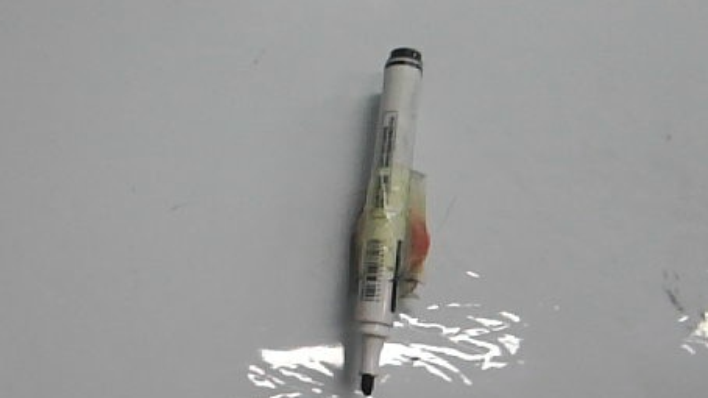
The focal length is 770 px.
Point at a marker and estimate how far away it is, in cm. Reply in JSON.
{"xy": [384, 223], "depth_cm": 29.1}
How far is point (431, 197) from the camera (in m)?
0.322
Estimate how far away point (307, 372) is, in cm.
30.3
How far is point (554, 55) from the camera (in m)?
0.341
